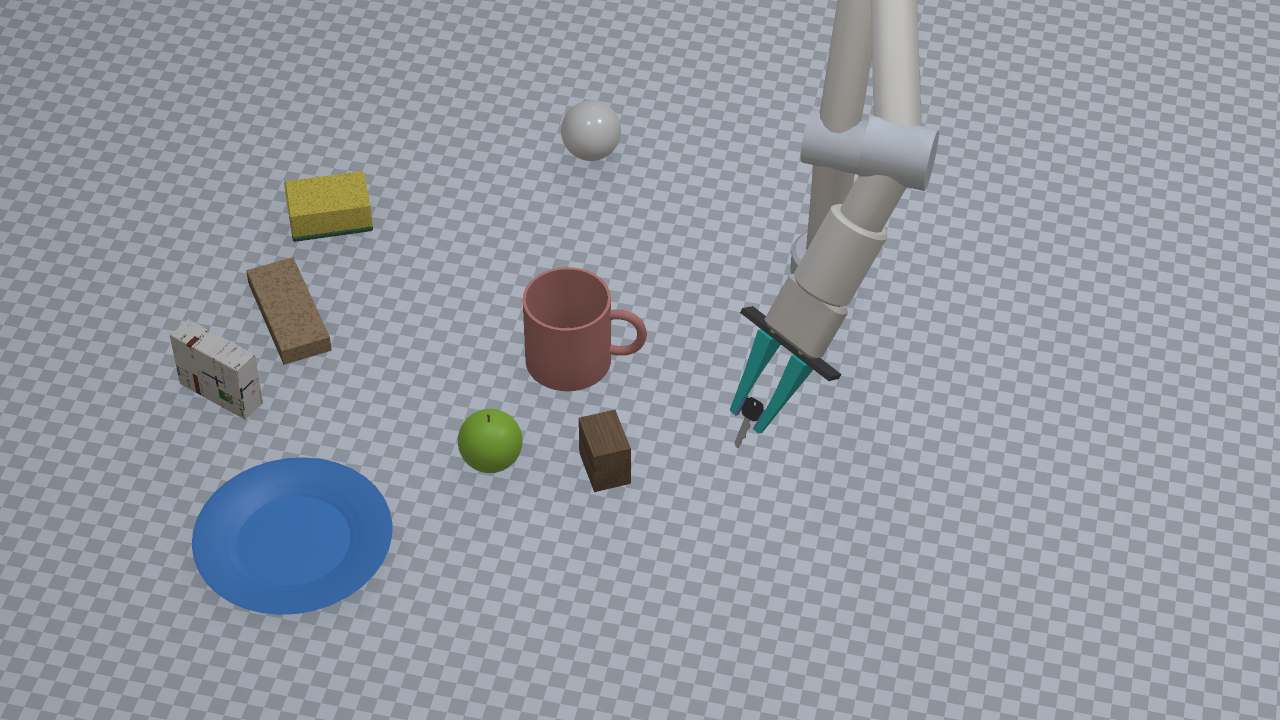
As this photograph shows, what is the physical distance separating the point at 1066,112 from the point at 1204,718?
0.818 metres

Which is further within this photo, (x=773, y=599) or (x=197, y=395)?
(x=197, y=395)

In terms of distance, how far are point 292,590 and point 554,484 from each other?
0.905 ft

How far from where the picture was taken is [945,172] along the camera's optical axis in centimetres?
253.7

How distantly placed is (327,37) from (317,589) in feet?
2.674

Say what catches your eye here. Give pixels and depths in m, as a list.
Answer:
- box (216, 369): 2.253 m
- block (604, 450): 2.192 m

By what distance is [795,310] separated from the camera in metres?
2.082

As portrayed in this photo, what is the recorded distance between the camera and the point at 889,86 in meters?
2.025

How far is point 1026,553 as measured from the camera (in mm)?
2178

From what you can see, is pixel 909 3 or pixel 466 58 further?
pixel 466 58

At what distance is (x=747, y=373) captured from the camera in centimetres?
212.6

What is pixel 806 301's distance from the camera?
2.075m

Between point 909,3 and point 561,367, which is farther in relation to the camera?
point 561,367

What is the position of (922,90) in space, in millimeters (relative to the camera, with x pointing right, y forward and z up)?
(324, 2631, 309)

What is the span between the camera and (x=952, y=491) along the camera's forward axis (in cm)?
222.9

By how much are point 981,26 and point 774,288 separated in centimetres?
50.7

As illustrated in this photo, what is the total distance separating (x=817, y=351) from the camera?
2079 mm

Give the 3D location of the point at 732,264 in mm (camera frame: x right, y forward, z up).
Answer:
(98, 2438, 102)
